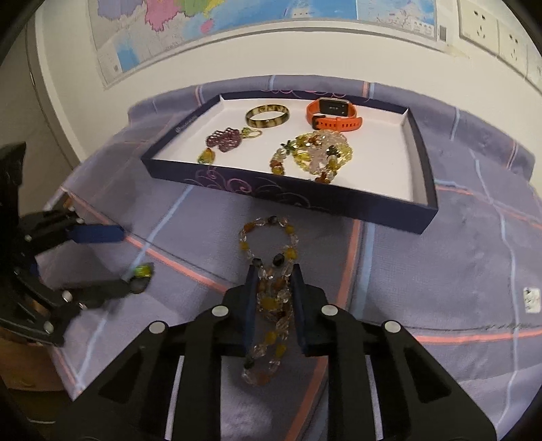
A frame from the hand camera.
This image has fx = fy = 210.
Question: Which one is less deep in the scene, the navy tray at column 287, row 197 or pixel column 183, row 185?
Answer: navy tray at column 287, row 197

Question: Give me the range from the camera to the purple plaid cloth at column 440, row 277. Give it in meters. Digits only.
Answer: 0.108

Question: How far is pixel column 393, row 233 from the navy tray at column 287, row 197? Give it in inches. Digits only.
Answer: 3.4

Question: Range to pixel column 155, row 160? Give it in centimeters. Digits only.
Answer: 19.4

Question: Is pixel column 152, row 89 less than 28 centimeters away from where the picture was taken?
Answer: no

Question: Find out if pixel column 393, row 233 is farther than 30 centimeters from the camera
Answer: no

